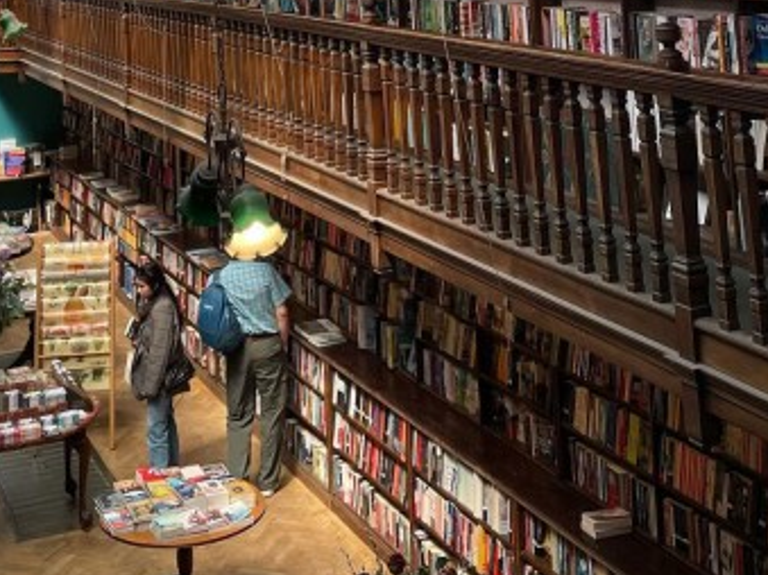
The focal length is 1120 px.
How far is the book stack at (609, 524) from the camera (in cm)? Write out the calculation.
Opposite edges: (580, 528), (632, 520)
Physical size ≈ 22.1 cm
Size in pixels = √((632 - 580)² + (528 - 520)²) = 53 px
Depth = focal length × physical size / size in pixels = 1120 × 22.1 / 53 = 467.0 cm
